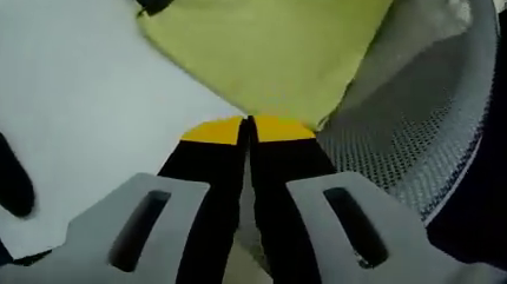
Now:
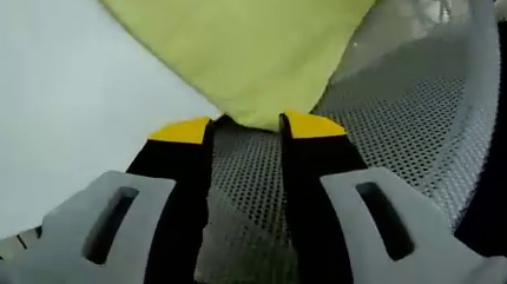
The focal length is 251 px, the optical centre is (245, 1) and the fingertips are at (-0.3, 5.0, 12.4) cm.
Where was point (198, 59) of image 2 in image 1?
[238, 82]
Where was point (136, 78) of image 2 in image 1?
[187, 103]
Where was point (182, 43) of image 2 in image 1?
[223, 71]
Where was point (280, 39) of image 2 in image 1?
[304, 58]
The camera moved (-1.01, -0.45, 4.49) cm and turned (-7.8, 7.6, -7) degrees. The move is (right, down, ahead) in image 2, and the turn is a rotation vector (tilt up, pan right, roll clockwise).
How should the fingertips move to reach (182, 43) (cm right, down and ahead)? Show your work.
Same point in image 1: (223, 71)
Lens distortion: too large to triangulate
Estimated depth: about 20.4 cm
Right of the camera: about -5.3 cm
Down from the camera: about 3.5 cm
Offset = (right, down, depth) - fingertips = (-5.3, 3.5, 20.4) - (-0.3, 5.0, 12.4) = (-5.0, -1.5, 8.0) cm
Would the fingertips close on that exact spot? no
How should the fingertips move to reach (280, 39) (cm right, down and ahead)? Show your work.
Same point in image 1: (304, 58)
Lens distortion: too large to triangulate
Estimated depth: about 24.1 cm
Right of the camera: about 3.4 cm
Down from the camera: about 3.8 cm
Offset = (right, down, depth) - fingertips = (3.4, 3.8, 24.1) - (-0.3, 5.0, 12.4) = (3.7, -1.2, 11.7) cm
Would the fingertips close on that exact spot? no
